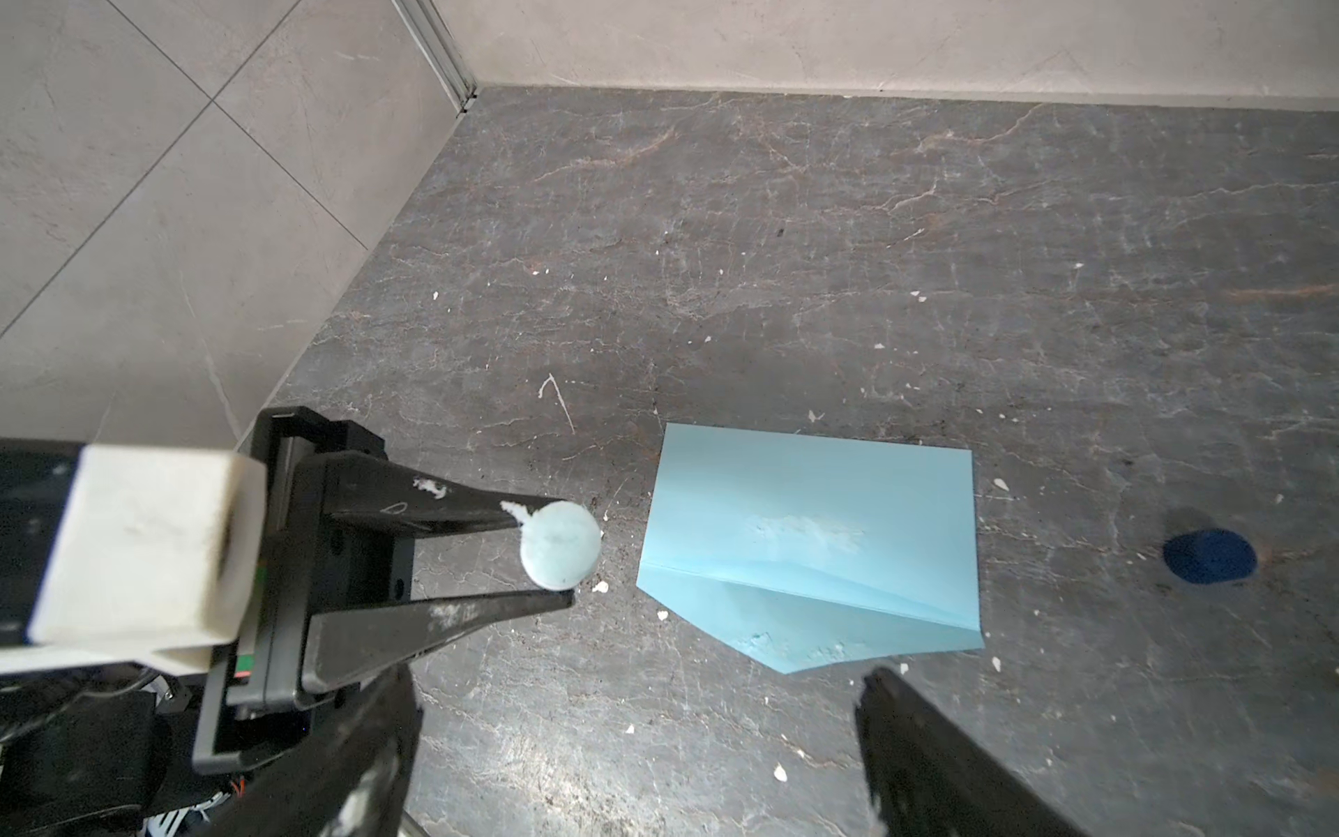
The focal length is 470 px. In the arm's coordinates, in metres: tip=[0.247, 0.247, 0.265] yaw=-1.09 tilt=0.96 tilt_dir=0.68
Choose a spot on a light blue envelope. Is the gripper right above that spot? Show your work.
Light blue envelope: pixel (811, 545)
Where the gripper would land: (742, 674)
Gap right in the picture ~ 0.056 m
Gap up in the picture ~ 0.076 m
Picture right, in the arm's axes = (cos(yaw), sin(yaw)) = (cos(-1.09), sin(-1.09)) = (0.462, -0.887)
Picture up, in the arm's axes = (-sin(yaw), cos(yaw)) = (0.887, 0.462)
Move = gap right * picture right + gap up * picture up = 0.056 * (0.462, -0.887) + 0.076 * (0.887, 0.462) = (0.093, -0.015) m
Target = tip + move = (0.247, 0.247) + (0.093, -0.015) = (0.340, 0.232) m
Distance to move = sqrt(0.093**2 + (-0.015)**2) = 0.094 m
Lined up (within 0.02 m)? 0.094 >= 0.02, so no
